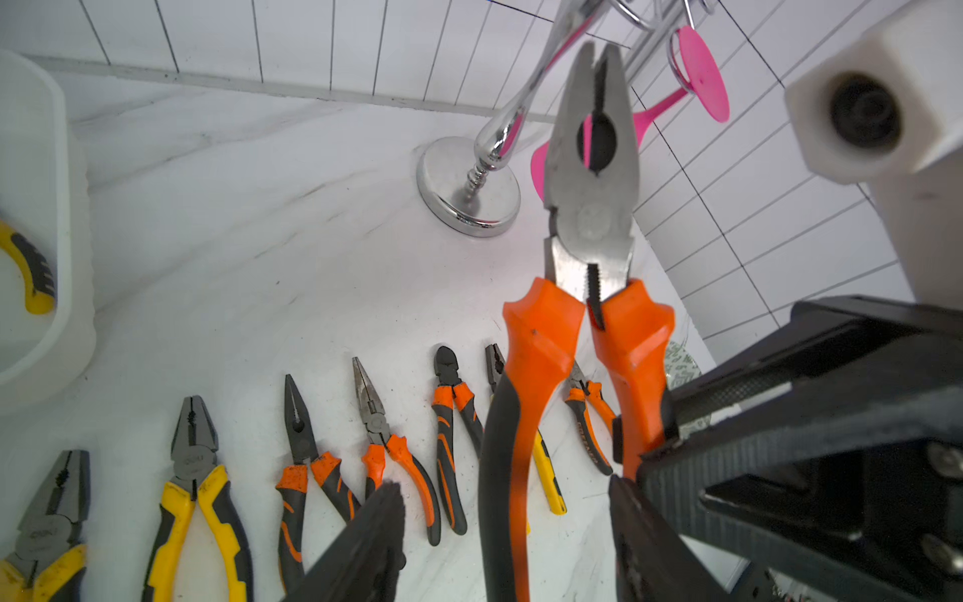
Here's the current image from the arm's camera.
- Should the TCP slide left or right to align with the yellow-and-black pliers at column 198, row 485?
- left
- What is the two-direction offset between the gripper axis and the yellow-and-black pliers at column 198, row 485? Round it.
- left 0.21 m, down 0.12 m
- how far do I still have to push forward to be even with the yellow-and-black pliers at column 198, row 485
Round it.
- 0.09 m
